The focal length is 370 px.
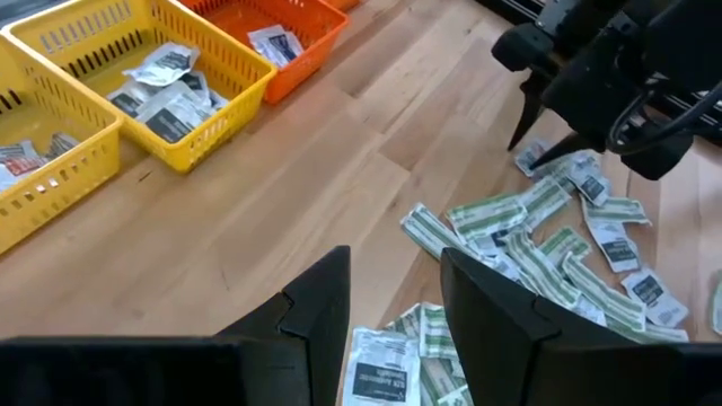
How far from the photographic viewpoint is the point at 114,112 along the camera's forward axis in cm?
23.6

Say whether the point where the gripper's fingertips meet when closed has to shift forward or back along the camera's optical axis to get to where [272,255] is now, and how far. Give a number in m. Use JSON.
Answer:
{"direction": "forward", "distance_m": 0.168}

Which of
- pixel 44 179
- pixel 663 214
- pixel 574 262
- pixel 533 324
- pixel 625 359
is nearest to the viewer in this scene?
pixel 625 359

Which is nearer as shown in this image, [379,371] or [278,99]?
[379,371]

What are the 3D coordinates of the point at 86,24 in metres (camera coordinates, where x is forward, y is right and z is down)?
(0.289, -0.222, -0.146)

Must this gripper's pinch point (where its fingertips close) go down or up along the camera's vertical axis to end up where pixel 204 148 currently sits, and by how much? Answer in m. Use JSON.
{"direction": "up", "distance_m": 0.065}

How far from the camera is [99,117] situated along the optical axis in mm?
247

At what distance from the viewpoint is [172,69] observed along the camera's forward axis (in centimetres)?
30.3

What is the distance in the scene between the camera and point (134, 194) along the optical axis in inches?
10.77

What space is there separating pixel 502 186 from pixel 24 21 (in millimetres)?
418

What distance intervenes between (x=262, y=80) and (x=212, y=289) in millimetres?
162

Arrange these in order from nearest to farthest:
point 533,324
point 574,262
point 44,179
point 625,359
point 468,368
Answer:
1. point 625,359
2. point 533,324
3. point 468,368
4. point 44,179
5. point 574,262

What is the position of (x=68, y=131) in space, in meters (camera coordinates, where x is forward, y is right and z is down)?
(0.275, -0.224, -0.057)

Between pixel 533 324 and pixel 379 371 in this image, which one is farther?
pixel 379 371

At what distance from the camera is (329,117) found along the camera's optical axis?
0.366 metres

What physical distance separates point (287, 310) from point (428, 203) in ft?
0.942

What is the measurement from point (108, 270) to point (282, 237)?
11.8cm

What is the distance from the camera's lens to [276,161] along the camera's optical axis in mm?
322

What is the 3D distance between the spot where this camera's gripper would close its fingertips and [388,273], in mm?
190

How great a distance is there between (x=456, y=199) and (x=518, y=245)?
0.071m

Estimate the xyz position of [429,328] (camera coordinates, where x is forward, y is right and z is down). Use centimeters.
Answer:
(27.7, 5.0, 9.3)

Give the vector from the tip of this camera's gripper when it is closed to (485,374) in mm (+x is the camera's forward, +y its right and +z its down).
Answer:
(-34, 15, 16)

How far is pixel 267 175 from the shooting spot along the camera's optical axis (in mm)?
313

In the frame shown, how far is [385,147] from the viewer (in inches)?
14.41

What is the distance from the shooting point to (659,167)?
11.80 inches

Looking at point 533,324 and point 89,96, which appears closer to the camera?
point 533,324

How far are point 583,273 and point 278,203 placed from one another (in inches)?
11.39
